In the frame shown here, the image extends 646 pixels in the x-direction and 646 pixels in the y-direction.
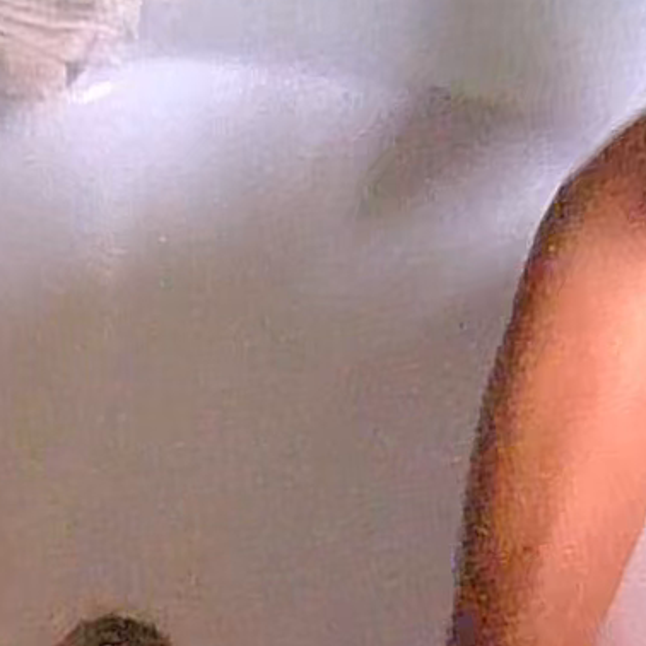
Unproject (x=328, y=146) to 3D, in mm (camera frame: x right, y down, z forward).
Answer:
(3, -82, 534)

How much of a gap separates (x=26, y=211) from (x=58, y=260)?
0.026 meters

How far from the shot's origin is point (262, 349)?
1.801ft

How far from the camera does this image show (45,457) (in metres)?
0.538

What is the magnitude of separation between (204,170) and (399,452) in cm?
16.4

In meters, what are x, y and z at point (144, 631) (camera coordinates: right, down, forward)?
(-0.085, 0.147, 0.533)

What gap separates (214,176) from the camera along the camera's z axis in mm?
538

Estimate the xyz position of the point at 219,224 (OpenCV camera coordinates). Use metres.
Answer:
(-0.049, -0.046, 0.542)

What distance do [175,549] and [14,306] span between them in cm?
13.8

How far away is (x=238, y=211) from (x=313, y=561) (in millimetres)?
173

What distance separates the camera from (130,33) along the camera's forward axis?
0.519 m

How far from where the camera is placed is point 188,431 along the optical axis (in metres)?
0.550

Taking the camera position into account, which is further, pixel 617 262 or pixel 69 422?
pixel 69 422

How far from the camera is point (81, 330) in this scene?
0.538 meters

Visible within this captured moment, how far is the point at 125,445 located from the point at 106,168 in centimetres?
13.1

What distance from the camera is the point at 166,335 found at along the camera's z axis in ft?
1.790

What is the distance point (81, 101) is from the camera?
1.718 ft

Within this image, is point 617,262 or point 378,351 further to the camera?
point 378,351

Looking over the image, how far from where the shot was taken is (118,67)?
0.521 m

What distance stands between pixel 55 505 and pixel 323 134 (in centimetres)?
21.5

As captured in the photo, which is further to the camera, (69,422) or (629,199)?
(69,422)
